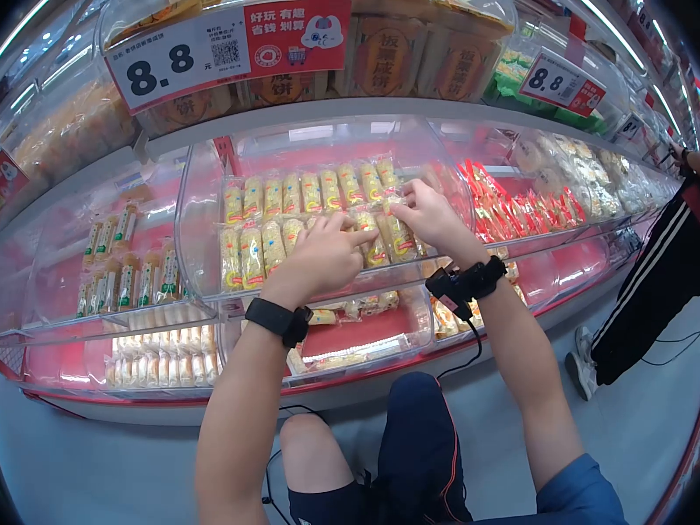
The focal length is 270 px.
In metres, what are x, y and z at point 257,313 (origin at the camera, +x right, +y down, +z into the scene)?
(-0.079, 0.043, 0.216)

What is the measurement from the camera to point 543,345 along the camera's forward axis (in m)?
0.23

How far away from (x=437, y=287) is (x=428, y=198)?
106 mm

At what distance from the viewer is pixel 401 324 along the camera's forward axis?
0.57 m

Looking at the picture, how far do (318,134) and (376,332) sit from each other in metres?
0.77

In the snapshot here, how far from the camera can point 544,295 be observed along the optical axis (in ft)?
1.91

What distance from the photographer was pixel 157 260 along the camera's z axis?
1.099 ft

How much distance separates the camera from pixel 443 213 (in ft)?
0.96

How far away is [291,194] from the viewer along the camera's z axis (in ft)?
1.35

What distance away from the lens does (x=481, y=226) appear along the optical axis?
34.2cm

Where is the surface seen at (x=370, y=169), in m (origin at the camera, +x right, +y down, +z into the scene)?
(0.036, -0.162, 0.449)

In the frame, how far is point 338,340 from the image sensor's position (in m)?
0.53

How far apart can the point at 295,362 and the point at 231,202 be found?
0.974ft

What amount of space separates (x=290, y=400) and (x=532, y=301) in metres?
0.66

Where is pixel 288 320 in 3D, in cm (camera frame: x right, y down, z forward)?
(-4.9, 4.6, 20.7)

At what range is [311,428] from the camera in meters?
0.38

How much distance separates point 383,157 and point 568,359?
3.458 feet
